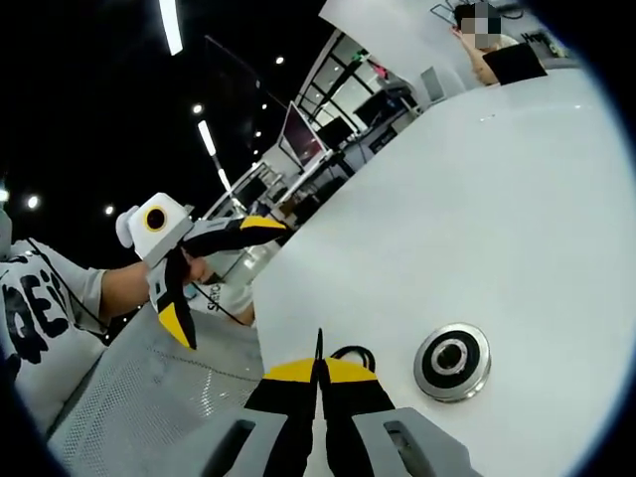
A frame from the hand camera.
### Check whether the distance from the camera to the metal wheel at <452, 362> is below 3 centimetres.
no

### How far does the spot at <422, 189> lie from the point of view of this shot? Answer in a sentence.
The camera sees the spot at <422, 189> at a depth of 27.2 centimetres.

### Estimate the camera's range to the spot at <376, 208>. Answer in a sentence.
Relative to the camera, the spot at <376, 208> sits at a depth of 34.1 centimetres.

### What distance separates the spot at <148, 227> from the camera? Answer in a sentence.
From the lens, the spot at <148, 227> is about 17.1 centimetres away.

### how far between the metal wheel at <452, 362> and the spot at <345, 136>
Answer in a sentence.
The metal wheel at <452, 362> and the spot at <345, 136> are 263.2 centimetres apart.

### Let me check the distance from the spot at <320, 156> to the spot at <352, 281>. Answer in a sentence.
A straight line from the spot at <320, 156> to the spot at <352, 281> would be 58.8 centimetres long.

